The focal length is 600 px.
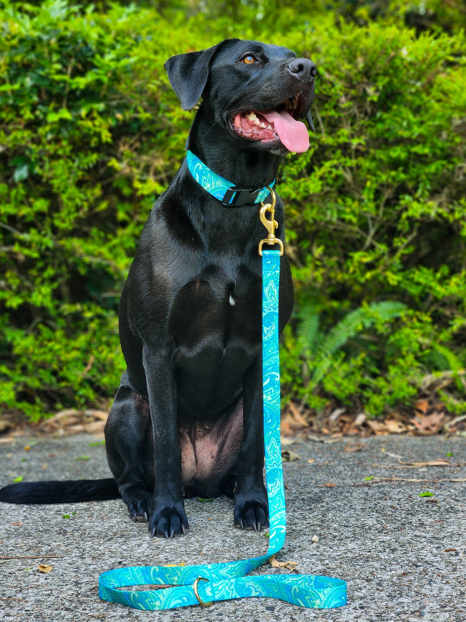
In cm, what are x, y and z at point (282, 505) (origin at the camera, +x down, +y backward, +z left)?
(66, -202, -17)

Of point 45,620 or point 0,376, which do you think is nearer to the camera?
point 45,620

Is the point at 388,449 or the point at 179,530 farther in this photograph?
the point at 388,449

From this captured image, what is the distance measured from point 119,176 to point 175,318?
8.19 feet

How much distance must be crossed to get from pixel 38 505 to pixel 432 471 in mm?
1935

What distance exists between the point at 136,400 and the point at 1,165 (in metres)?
2.70

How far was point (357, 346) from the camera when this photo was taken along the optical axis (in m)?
4.54

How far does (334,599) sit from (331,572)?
8.6 inches

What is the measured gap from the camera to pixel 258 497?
2.42m

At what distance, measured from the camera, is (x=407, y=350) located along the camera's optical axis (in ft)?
14.1

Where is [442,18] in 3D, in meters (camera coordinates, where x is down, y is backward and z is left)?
(-3.21, -6.55, -2.30)

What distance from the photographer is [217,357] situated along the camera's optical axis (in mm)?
2430

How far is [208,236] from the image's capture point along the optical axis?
2.34 meters

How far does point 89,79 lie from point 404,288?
8.90 feet

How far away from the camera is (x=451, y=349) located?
4.54 meters

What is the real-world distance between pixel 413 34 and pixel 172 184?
2.49 meters

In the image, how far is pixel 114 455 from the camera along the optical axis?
108 inches

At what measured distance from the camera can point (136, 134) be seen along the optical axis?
14.8ft

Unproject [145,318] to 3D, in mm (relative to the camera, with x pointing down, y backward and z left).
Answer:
(28, -2393, 352)

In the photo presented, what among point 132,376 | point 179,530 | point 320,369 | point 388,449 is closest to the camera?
point 179,530

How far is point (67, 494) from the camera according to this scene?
2.73m

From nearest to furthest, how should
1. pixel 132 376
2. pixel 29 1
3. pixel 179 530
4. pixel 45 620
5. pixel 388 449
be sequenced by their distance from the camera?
pixel 45 620 → pixel 179 530 → pixel 132 376 → pixel 388 449 → pixel 29 1

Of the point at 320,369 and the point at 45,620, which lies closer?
the point at 45,620
